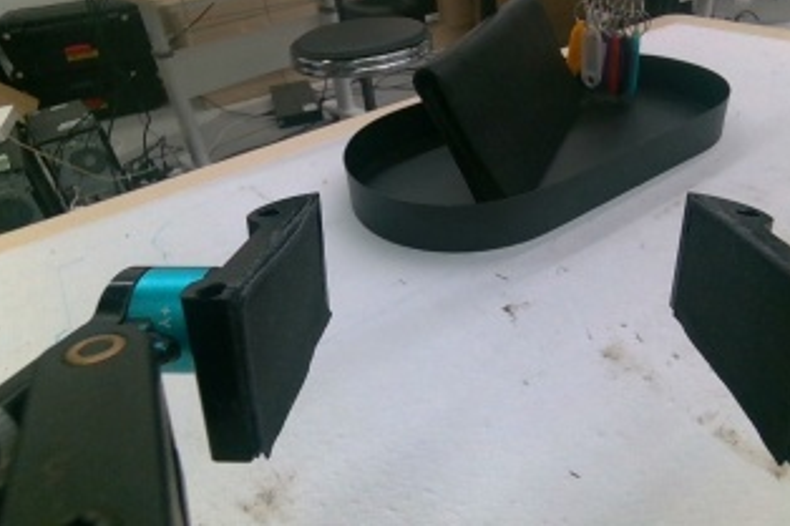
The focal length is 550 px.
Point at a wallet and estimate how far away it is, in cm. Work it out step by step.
Location: (504, 91)
Edges: (470, 33), (546, 170)
Span in the image = √((546 − 470)² + (170 − 33)²) = 157 px
Real span ≈ 9.8 cm
Distance from the camera = focal length × real span / span in the image = 550 × 9.8 / 157 = 34.3 cm
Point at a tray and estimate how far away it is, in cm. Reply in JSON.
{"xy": [449, 217], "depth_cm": 28.1}
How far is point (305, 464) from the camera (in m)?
0.193
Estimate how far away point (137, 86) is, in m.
2.223
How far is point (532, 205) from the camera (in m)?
0.287
